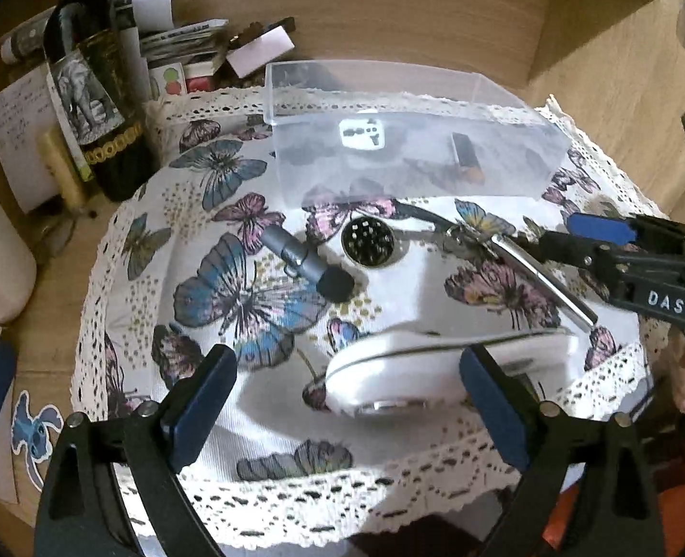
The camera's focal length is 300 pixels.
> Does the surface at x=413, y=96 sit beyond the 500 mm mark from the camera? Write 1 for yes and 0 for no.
0
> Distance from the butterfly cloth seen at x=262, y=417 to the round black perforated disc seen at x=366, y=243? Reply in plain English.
It comes to 120 mm.
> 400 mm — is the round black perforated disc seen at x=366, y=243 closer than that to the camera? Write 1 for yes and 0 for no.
1
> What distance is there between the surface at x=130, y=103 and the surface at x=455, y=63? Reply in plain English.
Looks like 451 mm.
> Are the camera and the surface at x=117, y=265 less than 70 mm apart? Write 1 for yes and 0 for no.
0
